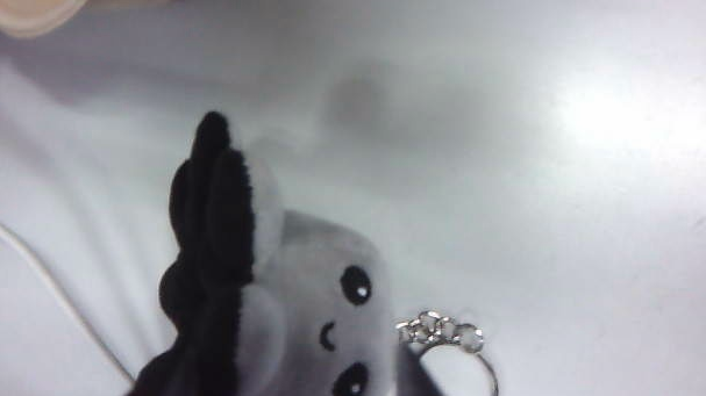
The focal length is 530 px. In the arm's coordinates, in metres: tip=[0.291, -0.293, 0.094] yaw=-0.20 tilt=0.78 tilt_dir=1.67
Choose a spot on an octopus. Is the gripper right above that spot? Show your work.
Octopus: at (316, 326)
Going straight down, the gripper lands at: (311, 344)
Error right in the image ≈ 0.000 m
Error up in the image ≈ 0.002 m
Image right, in the arm's axes = (cos(yaw), sin(yaw)) = (cos(-0.20), sin(-0.20)) = (0.980, -0.199)
Image up, in the arm's axes = (-sin(yaw), cos(yaw)) = (0.199, 0.980)
Move = error right * image right + error up * image up = 0.000 * (0.980, -0.199) + 0.002 * (0.199, 0.980) = (0.000, 0.002) m
Target = tip + move = (0.291, -0.293) + (0.000, 0.002) = (0.291, -0.291) m
Distance to move = sqrt(0.000^2 + 0.002^2) = 0.002 m
Lined up (within 0.02 m)? 0.002 < 0.02, so yes
